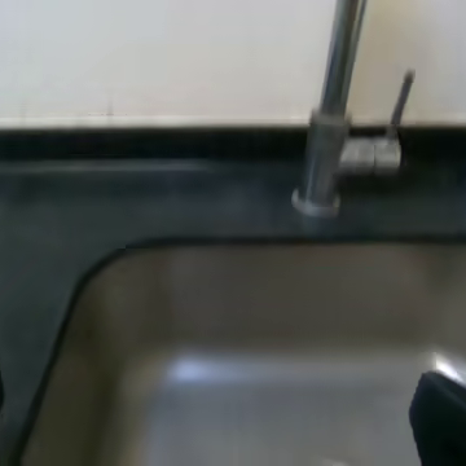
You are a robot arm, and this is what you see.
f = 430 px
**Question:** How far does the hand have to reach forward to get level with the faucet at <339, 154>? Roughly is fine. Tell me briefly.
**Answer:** I'd say 0.32 m.

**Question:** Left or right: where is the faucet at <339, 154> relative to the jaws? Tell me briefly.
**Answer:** right

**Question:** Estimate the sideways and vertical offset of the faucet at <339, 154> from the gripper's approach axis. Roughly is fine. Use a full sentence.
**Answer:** The gripper should go 0.12 m to the right and 0.05 m down.

